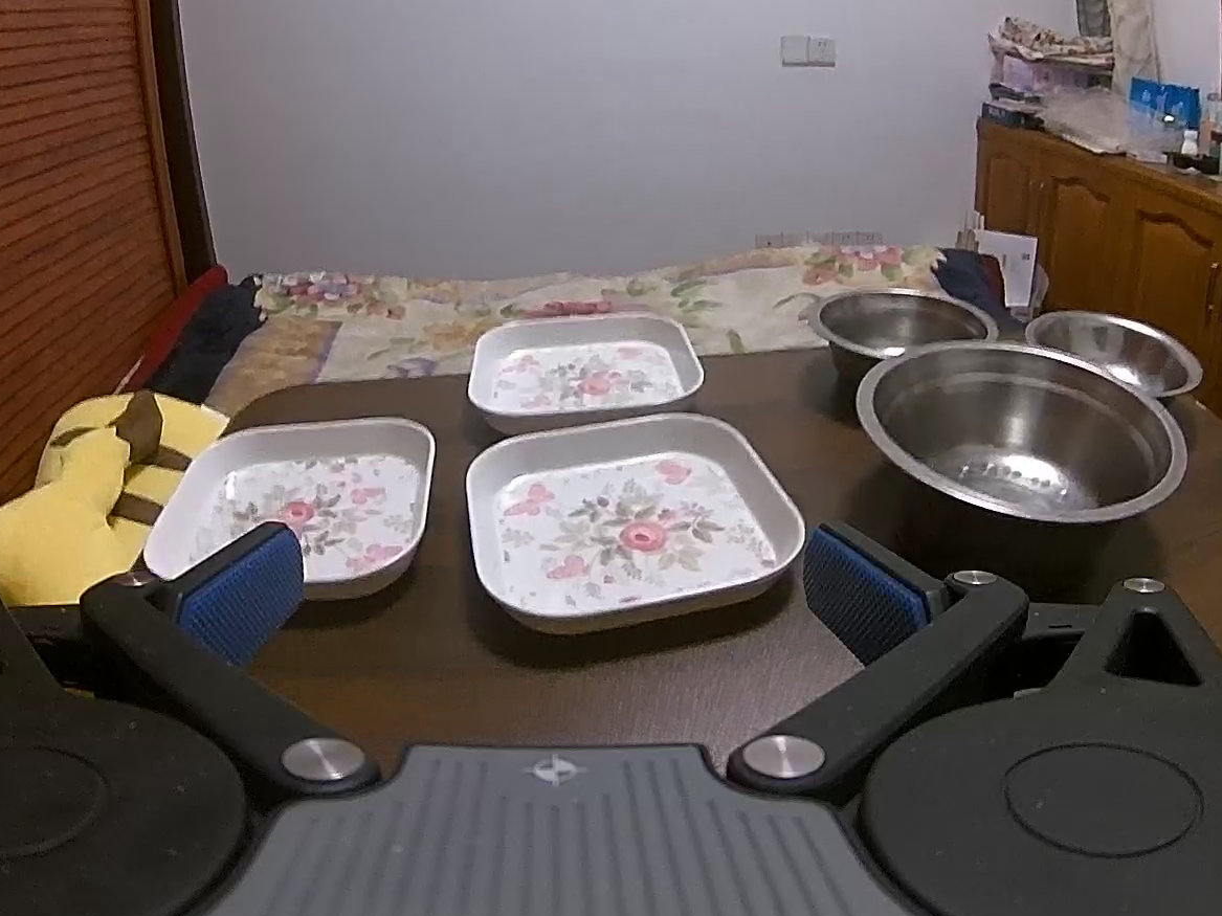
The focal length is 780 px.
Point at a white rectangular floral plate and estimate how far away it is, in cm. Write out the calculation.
Position in the image: (648, 518)
Edges: (472, 546), (789, 498)
Size in the image = sqrt((789 - 472)**2 + (546 - 498)**2) = 321 px
True size ~ 15.2 cm
Depth = focal length * true size / size in the image = 780 * 15.2 / 321 = 36.9 cm
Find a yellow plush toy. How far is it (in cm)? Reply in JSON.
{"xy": [113, 462], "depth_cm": 56.4}
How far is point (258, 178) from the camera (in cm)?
224.1
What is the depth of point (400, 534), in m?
0.38
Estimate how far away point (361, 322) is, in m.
1.39
